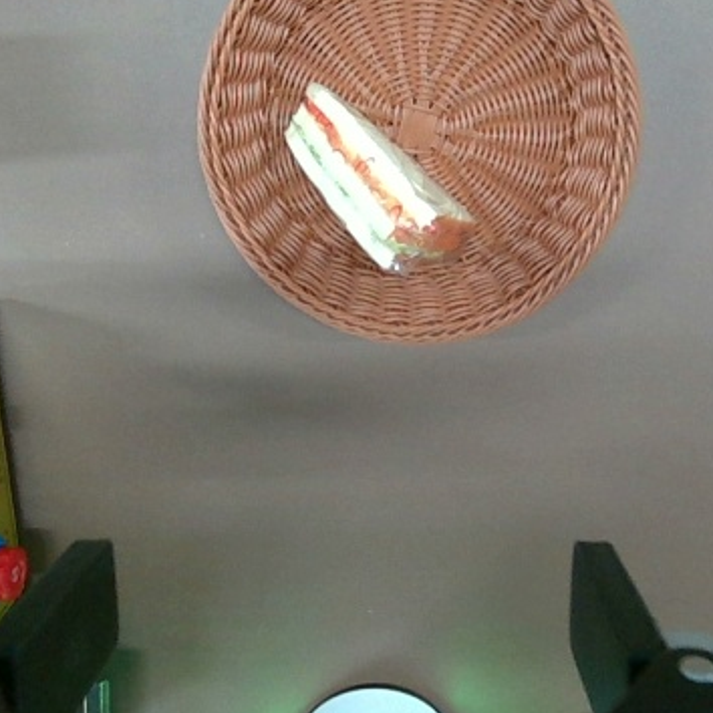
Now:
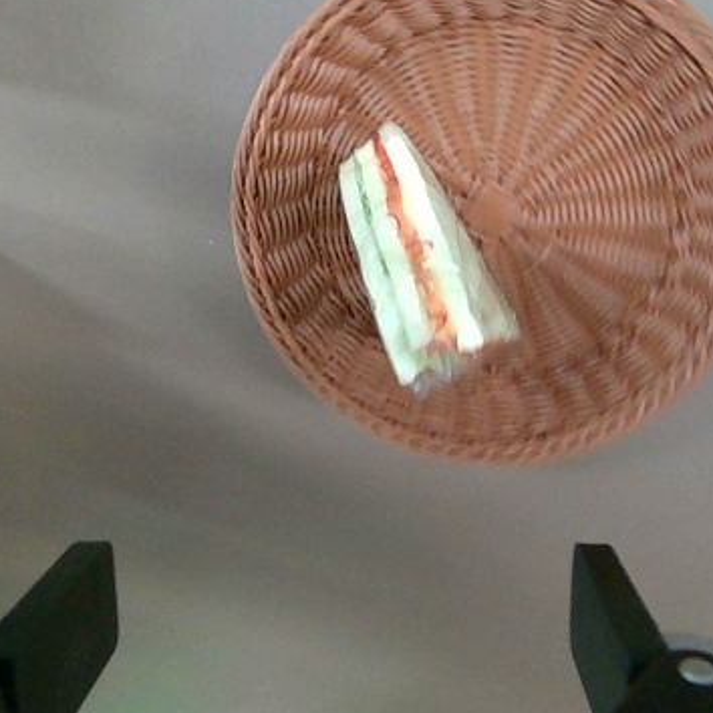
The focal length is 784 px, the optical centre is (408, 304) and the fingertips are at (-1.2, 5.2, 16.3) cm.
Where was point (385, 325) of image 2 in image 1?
[358, 231]
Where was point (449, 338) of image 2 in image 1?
[408, 221]
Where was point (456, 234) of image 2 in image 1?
[393, 152]
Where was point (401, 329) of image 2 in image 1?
[370, 229]
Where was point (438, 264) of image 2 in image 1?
[383, 171]
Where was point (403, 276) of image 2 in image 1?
[359, 191]
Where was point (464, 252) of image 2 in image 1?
[403, 163]
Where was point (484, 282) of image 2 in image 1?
[428, 183]
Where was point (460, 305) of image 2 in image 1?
[408, 193]
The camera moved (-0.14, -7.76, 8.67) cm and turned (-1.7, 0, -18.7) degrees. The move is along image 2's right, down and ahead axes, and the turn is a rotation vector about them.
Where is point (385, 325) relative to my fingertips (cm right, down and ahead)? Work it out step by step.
In image 1: (358, 231)
Lens distortion: small
Without the rotation = (358, 231) rotated by (1.7, 0, 18.7) degrees = (388, 196)
Disparity in y = 196 - 325 = -129 px
Pixels from centre = 196 - 304 = -108 px
Depth = (focal length * move down - pixels from centre * move ahead) / disparity = (784 * (-7.76) - (-108) * 8.67) / (-129) = (-6083.84 - (-936.36)) / (-129) = -5147.48 / (-129) = 39.9 cm
Right of the camera = (x - centre x) * depth / focal length = (385 - 408) * 39.9 / 784 = -1.2 cm
Down from the camera = (y - centre y) * depth / focal length = (325 - 304) * 39.9 / 784 = 1.1 cm
From the fingertips = (right, down, depth) - fingertips = (-1.2, 1.1, 39.9) - (-1.2, 5.2, 16.3) = (0.0, -4.1, 23.6) cm
Would the fingertips close on that exact spot? no
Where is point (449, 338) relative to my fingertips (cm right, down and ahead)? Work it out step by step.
In image 1: (408, 221)
Lens distortion: small
Without the rotation = (408, 221) rotated by (1.7, 0, 18.7) degrees = (438, 202)
Disparity in y = 202 - 338 = -136 px
Pixels from centre = 202 - 304 = -102 px
Depth = (focal length * move down - pixels from centre * move ahead) / disparity = (784 * (-7.76) - (-102) * 8.67) / (-136) = (-6083.84 - (-884.34)) / (-136) = -5199.5 / (-136) = 38.2 cm
Right of the camera = (x - centre x) * depth / focal length = (449 - 408) * 38.2 / 784 = 2.0 cm
Down from the camera = (y - centre y) * depth / focal length = (338 - 304) * 38.2 / 784 = 1.7 cm
From the fingertips = (right, down, depth) - fingertips = (2.0, 1.7, 38.2) - (-1.2, 5.2, 16.3) = (3.2, -3.5, 21.9) cm
Would the fingertips close on that exact spot? no
